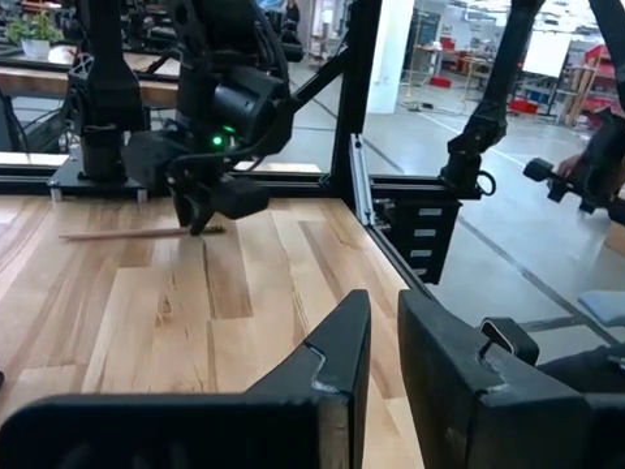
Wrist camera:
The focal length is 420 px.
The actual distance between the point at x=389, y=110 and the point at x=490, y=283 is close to 305.8 cm.
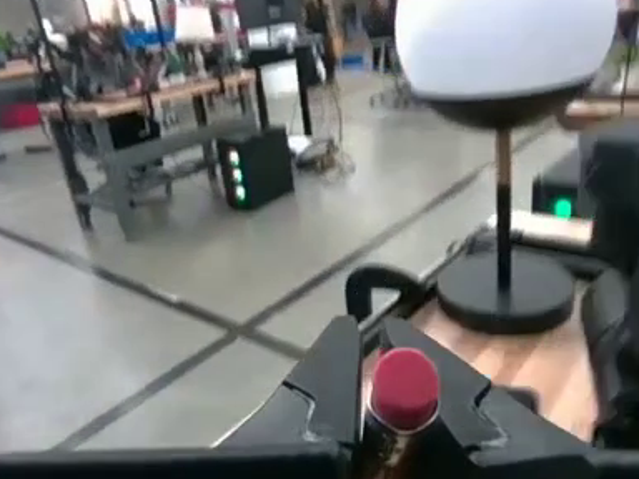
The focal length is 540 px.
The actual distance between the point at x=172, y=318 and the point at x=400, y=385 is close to 253.8 cm.
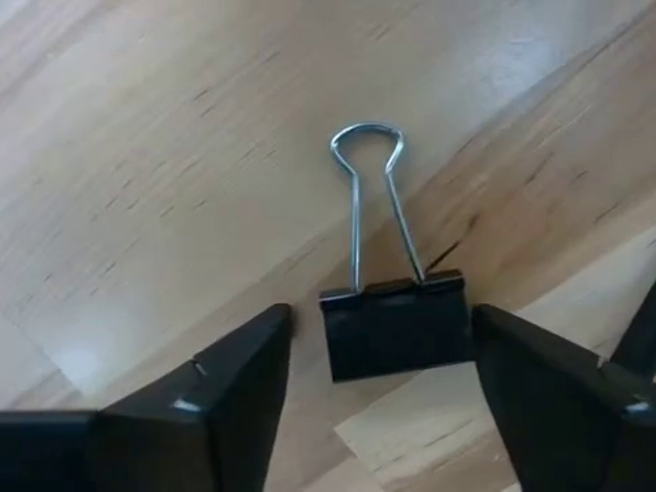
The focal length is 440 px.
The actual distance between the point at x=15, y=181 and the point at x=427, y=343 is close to 10.2 cm.
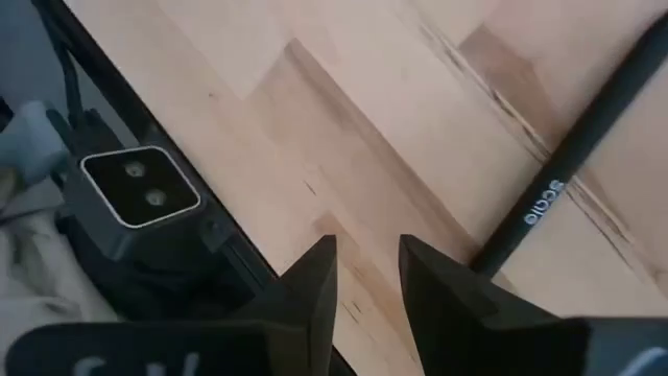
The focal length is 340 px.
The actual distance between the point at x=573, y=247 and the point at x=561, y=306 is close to 2.5 cm.
